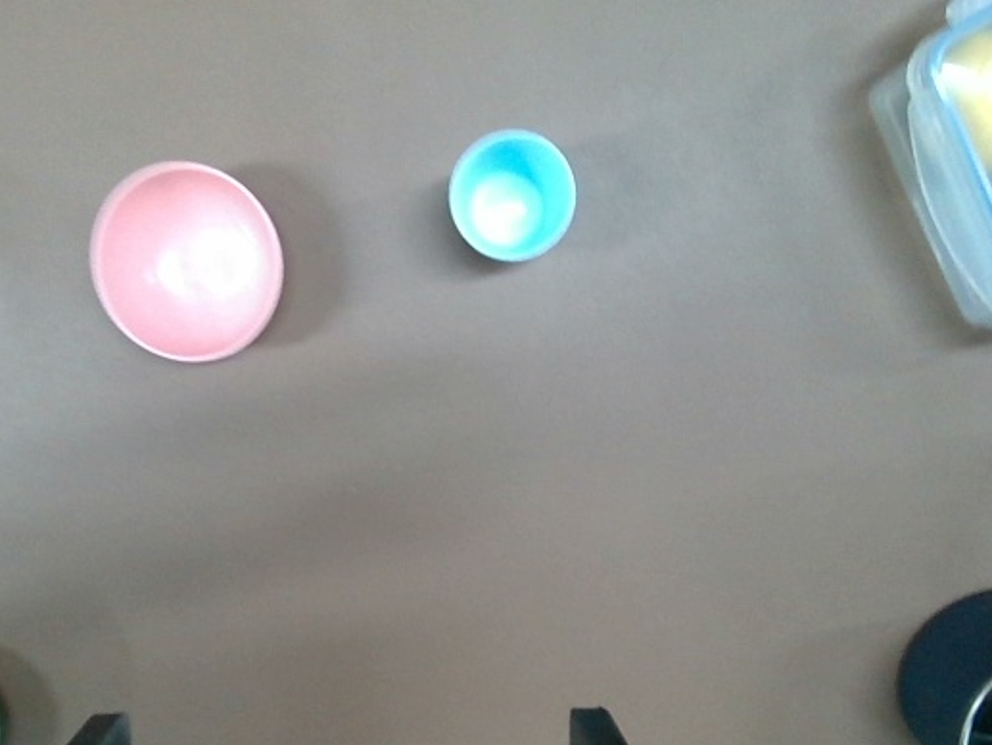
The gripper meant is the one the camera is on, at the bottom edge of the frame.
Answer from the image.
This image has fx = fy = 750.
Let me know the depth of the blue bowl at (511, 181). Tell me briefly.
Maybe 51.7 cm.

wrist camera vertical offset from the gripper's centerline to the blue bowl at (511, 181)
Answer in a sentence.
Jog 20.4 cm up.

Is the blue bowl at (511, 181) located on the left relative to the gripper in this image? Reply YES or NO.
NO

